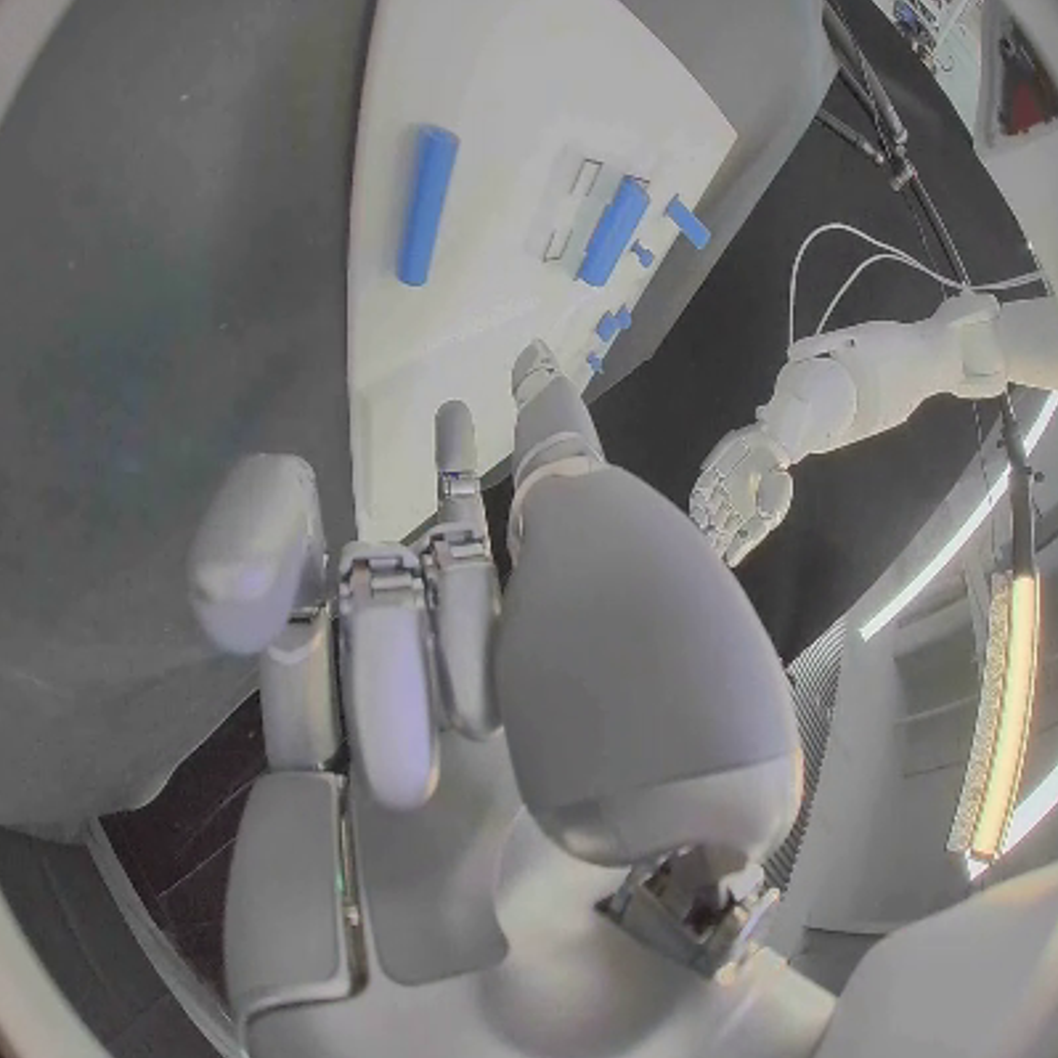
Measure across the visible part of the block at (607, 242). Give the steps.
Physical size ≈ 6.1 cm
Edge pixels: (586, 282), (641, 182)
Apparent size = √((641 − 586)² + (282 − 182)²) = 114 px
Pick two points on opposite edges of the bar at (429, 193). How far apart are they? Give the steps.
Physical size ≈ 4.9 cm
Edge pixels: (414, 286), (440, 129)
Apparent size = √((440 − 414)² + (286 − 129)²) = 159 px
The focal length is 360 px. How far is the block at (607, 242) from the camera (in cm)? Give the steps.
Distance from the camera = focal length × physical size ÷ apparent size = 360 × 6.1 ÷ 114 = 19.3 cm
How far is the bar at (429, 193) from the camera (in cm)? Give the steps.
Distance from the camera = focal length × physical size ÷ apparent size = 360 × 4.9 ÷ 159 = 11.1 cm
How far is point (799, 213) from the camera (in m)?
0.509
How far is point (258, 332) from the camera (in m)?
0.102
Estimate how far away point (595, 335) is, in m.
0.379
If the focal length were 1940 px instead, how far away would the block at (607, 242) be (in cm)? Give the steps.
Distance from the camera = focal length × physical size ÷ apparent size = 1940 × 6.1 ÷ 114 = 103.8 cm
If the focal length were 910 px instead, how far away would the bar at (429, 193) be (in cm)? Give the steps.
Distance from the camera = focal length × physical size ÷ apparent size = 910 × 4.9 ÷ 159 = 28.0 cm
